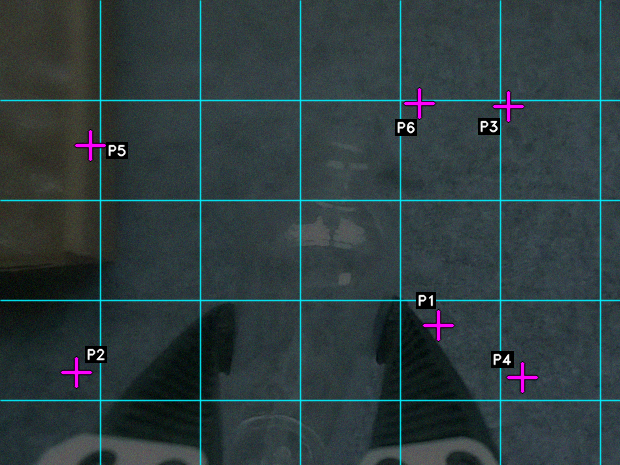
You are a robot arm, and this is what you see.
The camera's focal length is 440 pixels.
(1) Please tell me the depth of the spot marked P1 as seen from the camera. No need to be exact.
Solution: About 19 cm.
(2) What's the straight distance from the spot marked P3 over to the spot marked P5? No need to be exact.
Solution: The distance is about 18 cm.
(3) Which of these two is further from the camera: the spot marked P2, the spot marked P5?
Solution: It's the spot marked P2.
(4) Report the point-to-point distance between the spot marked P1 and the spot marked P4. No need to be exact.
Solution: roughly 4 cm
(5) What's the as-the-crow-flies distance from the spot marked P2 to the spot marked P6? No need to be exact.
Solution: Close to 18 cm.
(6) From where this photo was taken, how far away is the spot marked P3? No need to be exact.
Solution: It's about 21 cm away.
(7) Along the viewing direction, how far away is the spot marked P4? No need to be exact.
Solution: 19 cm, roughly.
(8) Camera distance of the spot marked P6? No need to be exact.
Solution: About 20 cm from the camera.
